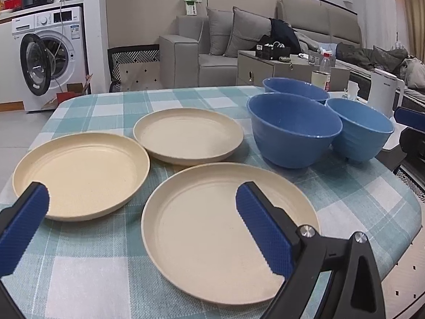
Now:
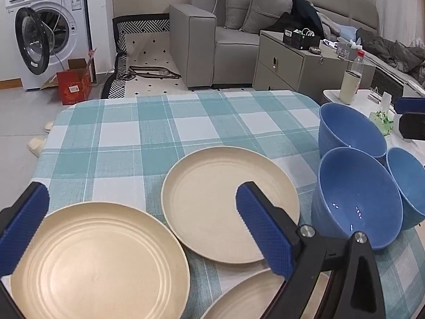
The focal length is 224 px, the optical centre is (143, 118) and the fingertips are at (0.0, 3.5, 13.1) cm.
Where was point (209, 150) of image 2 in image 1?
[174, 110]
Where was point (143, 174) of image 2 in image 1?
[123, 127]
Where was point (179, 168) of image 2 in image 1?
[149, 119]
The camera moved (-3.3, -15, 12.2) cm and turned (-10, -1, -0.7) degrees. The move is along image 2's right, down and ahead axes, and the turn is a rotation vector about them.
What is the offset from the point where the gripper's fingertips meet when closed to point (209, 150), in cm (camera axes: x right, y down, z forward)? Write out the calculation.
Match in image 1: (174, 110)
Lens distortion: small
Without the rotation = (174, 110) rotated by (10, 1, 0.7) degrees = (179, 71)
Disparity in y = 71 - 150 = -79 px
Pixels from centre = 71 - 118 = -47 px
Depth = (focal length * move down - pixels from centre * move ahead) / disparity = (224 * (-15) - (-47) * 12.2) / (-79) = (-3360 - (-573.4)) / (-79) = -2786.6 / (-79) = 35.3 cm
Right of the camera ~ 10.9 cm
Down from the camera ~ 5.4 cm
Offset = (right, down, depth) - fingertips = (10.9, 5.4, 35.3) - (0.0, 3.5, 13.1) = (10.9, 1.9, 22.2) cm
If I closed now, would that point be between the fingertips? no
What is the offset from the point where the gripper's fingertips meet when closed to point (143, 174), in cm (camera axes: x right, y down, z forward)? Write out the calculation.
Match in image 1: (123, 127)
Lens distortion: small
Without the rotation = (123, 127) rotated by (10, 1, 0.7) degrees = (127, 88)
Disparity in y = 88 - 174 = -86 px
Pixels from centre = 88 - 118 = -30 px
Depth = (focal length * move down - pixels from centre * move ahead) / disparity = (224 * (-15) - (-30) * 12.2) / (-86) = (-3360 - (-366)) / (-86) = -2994 / (-86) = 34.8 cm
Right of the camera ~ 0.0 cm
Down from the camera ~ 8.9 cm
Offset = (right, down, depth) - fingertips = (0.0, 8.9, 34.8) - (0.0, 3.5, 13.1) = (0.0, 5.4, 21.7) cm
If I closed now, would that point be between the fingertips? no
